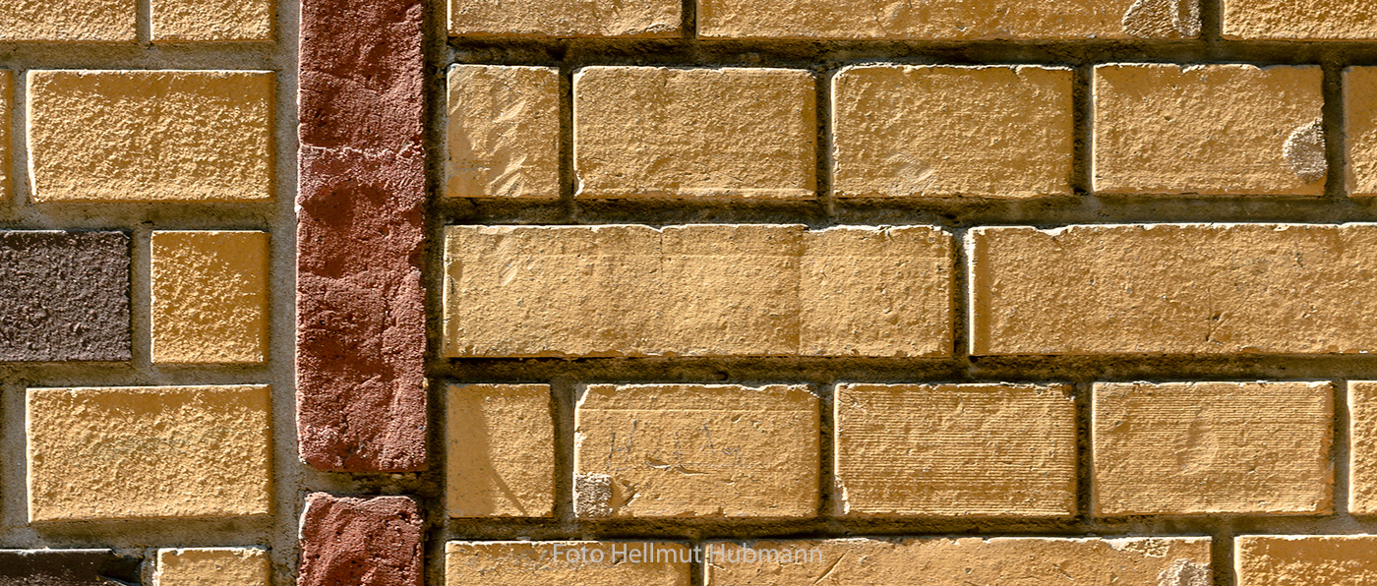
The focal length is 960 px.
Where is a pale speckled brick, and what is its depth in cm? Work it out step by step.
Position in the image: (953, 131)
Edges: (835, 131), (1074, 134)
Size in pixels = sqrt((1074 - 835)**2 + (134 - 131)**2) = 239 px
Real size ~ 11.9 cm
Distance = focal length * real size / size in pixels = 960 * 11.9 / 239 = 47.8 cm
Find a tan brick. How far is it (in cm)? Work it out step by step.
Position in the image: (695, 290)
Edges: (448, 290), (947, 290)
Size in pixels = 947 - 448 = 499 px
Real size ~ 24.6 cm
Distance = focal length * real size / size in pixels = 960 * 24.6 / 499 = 47.3 cm
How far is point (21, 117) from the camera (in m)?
0.481
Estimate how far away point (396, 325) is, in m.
0.469
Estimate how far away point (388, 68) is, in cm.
47.2
